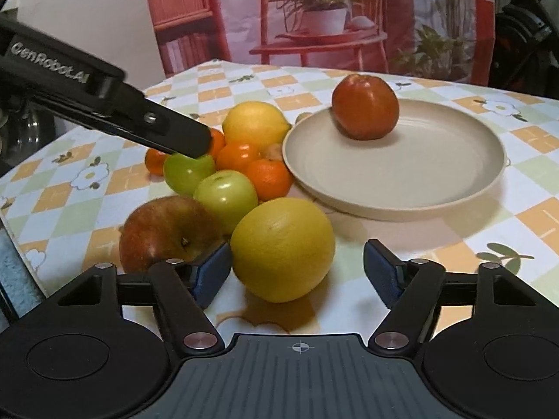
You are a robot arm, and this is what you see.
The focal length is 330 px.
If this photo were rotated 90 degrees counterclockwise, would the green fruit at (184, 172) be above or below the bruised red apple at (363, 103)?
below
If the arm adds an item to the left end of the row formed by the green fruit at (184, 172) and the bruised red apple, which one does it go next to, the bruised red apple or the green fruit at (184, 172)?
the green fruit
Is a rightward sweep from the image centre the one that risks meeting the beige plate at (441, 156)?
yes
